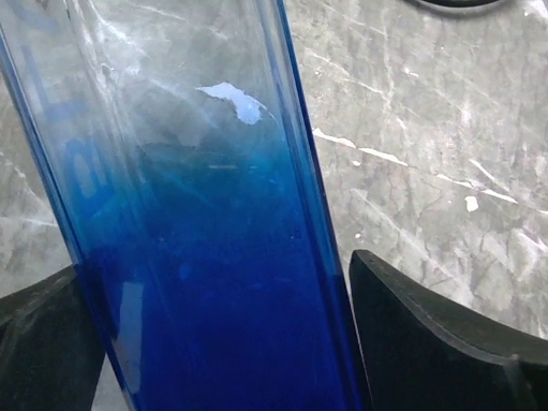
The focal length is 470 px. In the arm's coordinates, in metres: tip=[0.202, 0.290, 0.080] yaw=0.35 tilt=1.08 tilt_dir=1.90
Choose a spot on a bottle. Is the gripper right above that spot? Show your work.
Bottle: at (139, 33)
Spot straight below the gripper: (232, 261)
Error right in the image ≈ -0.018 m
Error up in the image ≈ 0.040 m
Image right, in the arm's axes = (cos(yaw), sin(yaw)) = (cos(0.35), sin(0.35)) = (0.939, 0.343)
Image up, in the arm's axes = (-sin(yaw), cos(yaw)) = (-0.343, 0.939)
Move = error right × image right + error up × image up = -0.018 × (0.939, 0.343) + 0.040 × (-0.343, 0.939) = (-0.031, 0.031) m
Goal = tip + move = (0.202, 0.290) + (-0.031, 0.031) = (0.171, 0.321) m
Distance to move = √((-0.031)² + 0.031²) = 0.044 m
Lined up (within 0.02 m)? 0.044 ≥ 0.02, so no
